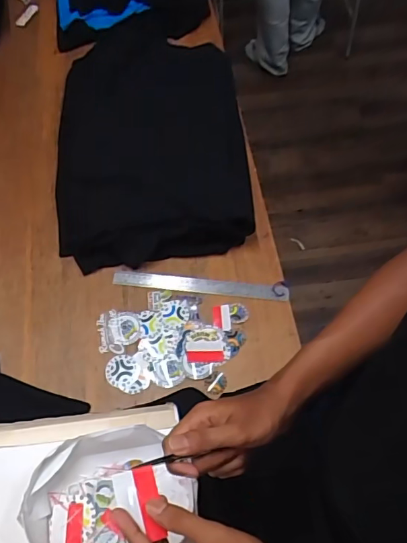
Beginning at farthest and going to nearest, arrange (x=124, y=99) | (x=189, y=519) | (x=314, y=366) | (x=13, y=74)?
(x=124, y=99)
(x=13, y=74)
(x=314, y=366)
(x=189, y=519)

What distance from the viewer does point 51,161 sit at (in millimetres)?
1021

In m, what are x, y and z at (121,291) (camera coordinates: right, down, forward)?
(-0.155, 0.041, 0.854)

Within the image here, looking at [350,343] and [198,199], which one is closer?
[350,343]

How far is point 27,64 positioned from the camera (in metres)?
1.15

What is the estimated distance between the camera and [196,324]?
820mm

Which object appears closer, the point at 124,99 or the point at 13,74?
the point at 13,74

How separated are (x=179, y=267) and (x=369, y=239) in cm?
122.6

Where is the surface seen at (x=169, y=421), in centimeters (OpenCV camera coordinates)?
(-4.4, 19.8, 58.0)

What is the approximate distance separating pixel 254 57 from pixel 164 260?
177.7 cm

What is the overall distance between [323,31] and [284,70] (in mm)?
380

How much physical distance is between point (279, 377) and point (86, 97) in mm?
992

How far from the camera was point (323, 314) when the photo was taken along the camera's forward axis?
5.591ft

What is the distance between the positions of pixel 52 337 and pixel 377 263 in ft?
4.55

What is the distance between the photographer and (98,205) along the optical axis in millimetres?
841

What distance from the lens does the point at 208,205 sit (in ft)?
2.81

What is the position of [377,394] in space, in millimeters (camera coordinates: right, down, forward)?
(219, 158, 571)

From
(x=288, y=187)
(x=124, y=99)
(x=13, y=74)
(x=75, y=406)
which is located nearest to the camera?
(x=75, y=406)

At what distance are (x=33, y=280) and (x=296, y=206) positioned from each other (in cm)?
132.6

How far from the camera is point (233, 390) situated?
76.0 centimetres

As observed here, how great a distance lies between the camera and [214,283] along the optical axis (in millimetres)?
864

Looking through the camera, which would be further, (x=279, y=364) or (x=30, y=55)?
(x=30, y=55)

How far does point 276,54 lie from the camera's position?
7.387 ft
